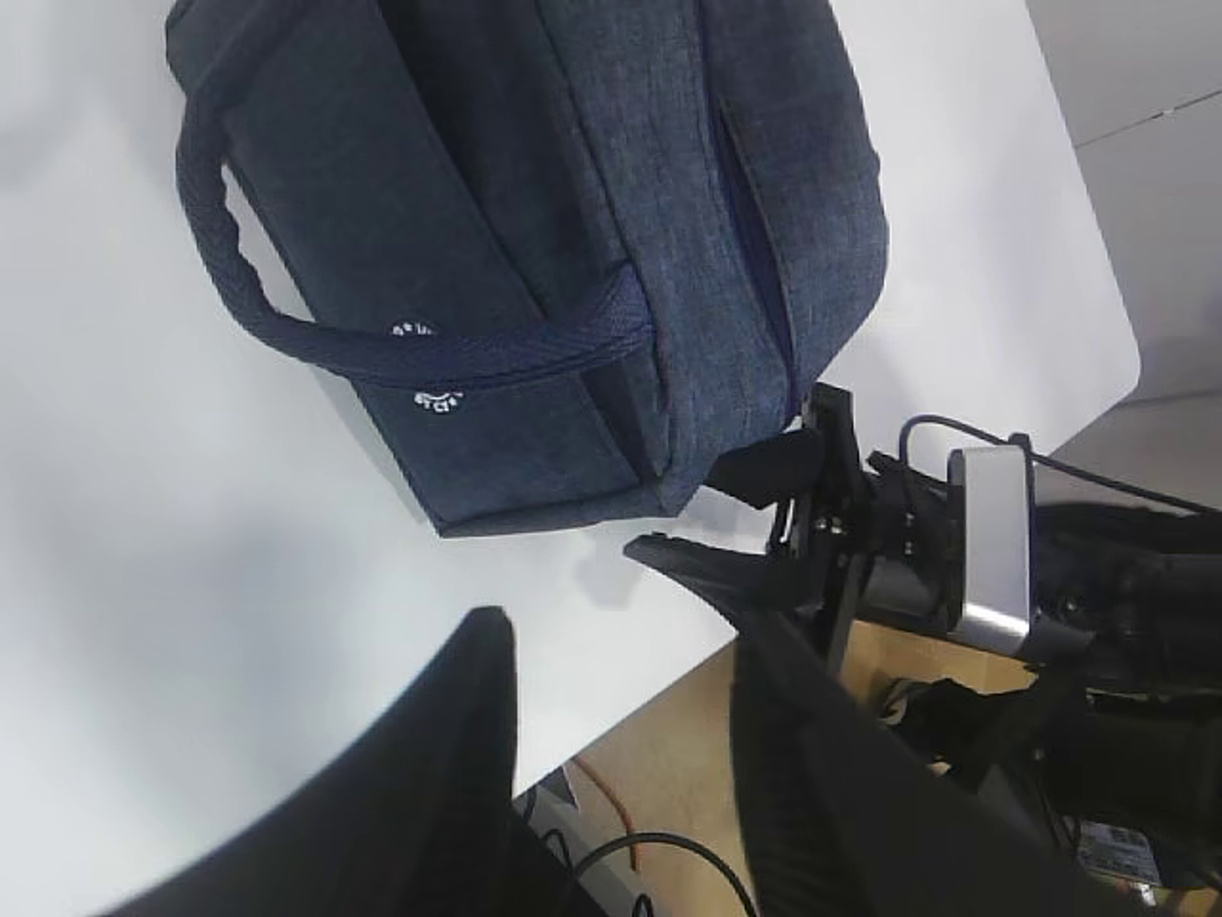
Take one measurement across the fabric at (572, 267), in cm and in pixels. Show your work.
Actual span ≈ 19.5 cm
Opposite edges: (209, 267), (883, 267)
Span in pixels = 883 - 209 = 674 px
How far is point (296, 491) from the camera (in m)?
0.35
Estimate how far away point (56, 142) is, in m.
0.32
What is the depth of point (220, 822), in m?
0.32
